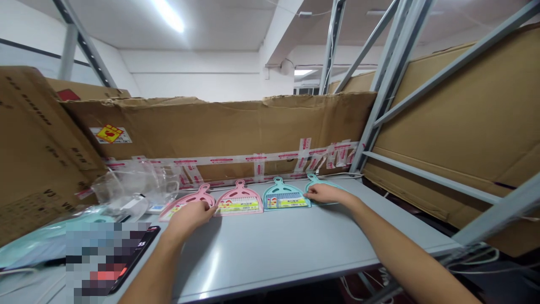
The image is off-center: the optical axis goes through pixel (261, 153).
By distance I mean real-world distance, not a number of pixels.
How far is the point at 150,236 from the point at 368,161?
0.890 m

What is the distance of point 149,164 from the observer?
0.475 m

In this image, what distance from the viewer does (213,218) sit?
44.6 cm

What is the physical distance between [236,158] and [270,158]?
136mm

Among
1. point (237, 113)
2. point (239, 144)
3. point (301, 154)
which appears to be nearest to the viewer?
point (237, 113)

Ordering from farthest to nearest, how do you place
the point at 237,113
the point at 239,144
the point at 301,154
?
the point at 301,154
the point at 239,144
the point at 237,113

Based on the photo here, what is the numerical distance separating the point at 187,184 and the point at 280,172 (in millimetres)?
420

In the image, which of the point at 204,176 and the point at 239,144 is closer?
the point at 239,144

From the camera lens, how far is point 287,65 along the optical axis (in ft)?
8.987

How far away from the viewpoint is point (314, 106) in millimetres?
466

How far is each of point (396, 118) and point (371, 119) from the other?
0.227 ft

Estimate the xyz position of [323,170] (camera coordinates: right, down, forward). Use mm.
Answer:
(312, 117, 677)

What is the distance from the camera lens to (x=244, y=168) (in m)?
0.596

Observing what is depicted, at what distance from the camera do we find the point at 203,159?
51.2 centimetres

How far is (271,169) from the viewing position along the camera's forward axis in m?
0.592

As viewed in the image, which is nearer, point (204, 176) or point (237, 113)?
point (237, 113)

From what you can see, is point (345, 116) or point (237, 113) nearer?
point (237, 113)

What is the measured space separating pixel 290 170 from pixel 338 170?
0.855ft

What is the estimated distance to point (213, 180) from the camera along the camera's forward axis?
59.7 cm

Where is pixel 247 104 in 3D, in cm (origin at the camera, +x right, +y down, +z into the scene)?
(-4.6, -20.0, 42.4)

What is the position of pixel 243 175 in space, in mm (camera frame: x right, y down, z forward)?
(-83, 139, 613)

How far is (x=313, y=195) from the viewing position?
0.452 m

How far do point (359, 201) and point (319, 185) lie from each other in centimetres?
11.6
